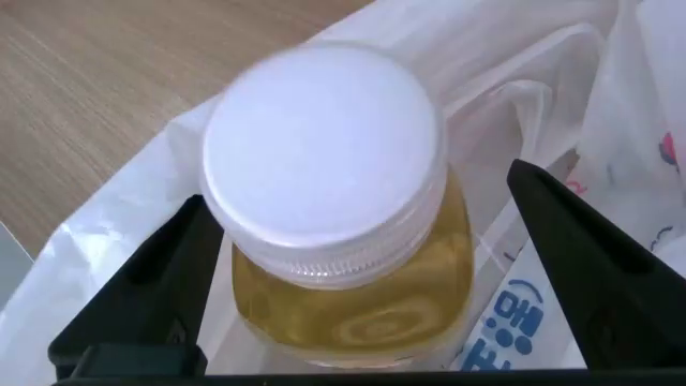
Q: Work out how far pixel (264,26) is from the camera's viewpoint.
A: approx. 372 mm
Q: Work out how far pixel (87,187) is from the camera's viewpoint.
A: approx. 293 mm
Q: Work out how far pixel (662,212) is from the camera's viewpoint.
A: approx. 186 mm
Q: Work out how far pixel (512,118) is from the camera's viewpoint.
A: approx. 242 mm
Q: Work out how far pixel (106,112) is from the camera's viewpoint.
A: approx. 333 mm
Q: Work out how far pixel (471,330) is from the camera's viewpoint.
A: approx. 199 mm
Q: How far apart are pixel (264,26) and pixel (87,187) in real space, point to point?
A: approx. 230 mm
